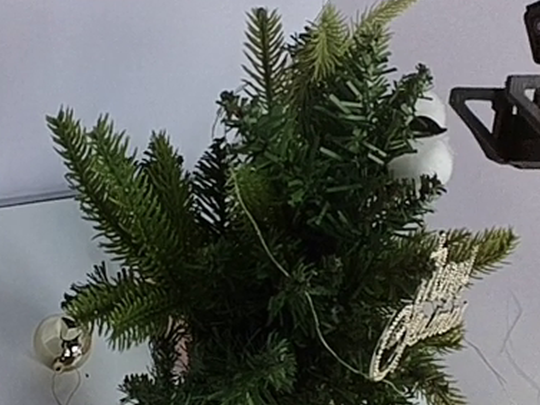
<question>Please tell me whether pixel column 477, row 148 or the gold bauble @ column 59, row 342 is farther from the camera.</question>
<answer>Pixel column 477, row 148 is the more distant one.</answer>
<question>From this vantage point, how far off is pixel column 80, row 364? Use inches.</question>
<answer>Depth: 16.7 inches.</answer>
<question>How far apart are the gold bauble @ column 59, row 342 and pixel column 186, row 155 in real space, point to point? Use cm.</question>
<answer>Estimated: 51.9 centimeters.</answer>
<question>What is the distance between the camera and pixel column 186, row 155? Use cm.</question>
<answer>Roughly 87.4 centimeters from the viewpoint.</answer>
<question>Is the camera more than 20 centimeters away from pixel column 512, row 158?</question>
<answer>Yes</answer>
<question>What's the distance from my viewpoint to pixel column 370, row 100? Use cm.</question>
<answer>Somewhere near 19.7 centimeters.</answer>
